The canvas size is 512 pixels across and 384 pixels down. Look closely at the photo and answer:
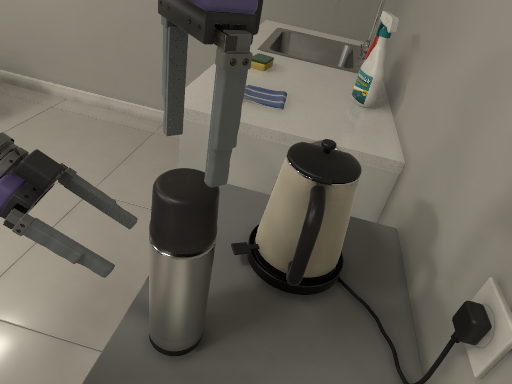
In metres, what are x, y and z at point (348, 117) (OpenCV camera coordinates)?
(0.273, -0.220, 1.081)

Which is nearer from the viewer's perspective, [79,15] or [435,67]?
[435,67]

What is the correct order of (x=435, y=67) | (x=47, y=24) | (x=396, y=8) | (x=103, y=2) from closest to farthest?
(x=435, y=67)
(x=396, y=8)
(x=103, y=2)
(x=47, y=24)

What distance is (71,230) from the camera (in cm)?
176.4

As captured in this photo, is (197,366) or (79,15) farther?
(79,15)

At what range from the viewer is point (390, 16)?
1.04m

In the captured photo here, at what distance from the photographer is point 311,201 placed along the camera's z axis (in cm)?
49.9

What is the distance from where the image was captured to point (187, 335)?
477 millimetres

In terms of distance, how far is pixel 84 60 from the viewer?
8.792ft

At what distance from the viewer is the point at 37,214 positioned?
1.81 meters

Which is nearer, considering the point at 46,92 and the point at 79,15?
the point at 79,15

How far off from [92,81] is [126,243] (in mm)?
1596

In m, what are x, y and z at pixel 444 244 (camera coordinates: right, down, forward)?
(0.305, 0.085, 0.591)

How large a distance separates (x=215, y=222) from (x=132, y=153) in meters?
2.17

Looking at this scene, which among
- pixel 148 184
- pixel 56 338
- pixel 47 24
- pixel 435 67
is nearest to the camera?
pixel 435 67

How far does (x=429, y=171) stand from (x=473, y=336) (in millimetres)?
395

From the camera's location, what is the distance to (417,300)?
0.64 m

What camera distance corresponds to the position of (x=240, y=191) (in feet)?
2.76

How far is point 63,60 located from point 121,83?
1.513ft

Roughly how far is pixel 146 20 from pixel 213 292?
2.34 meters

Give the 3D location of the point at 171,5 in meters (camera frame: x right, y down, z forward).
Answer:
(-0.061, -0.134, 0.263)

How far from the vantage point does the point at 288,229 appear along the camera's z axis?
0.58m

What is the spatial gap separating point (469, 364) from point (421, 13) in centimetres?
107.0
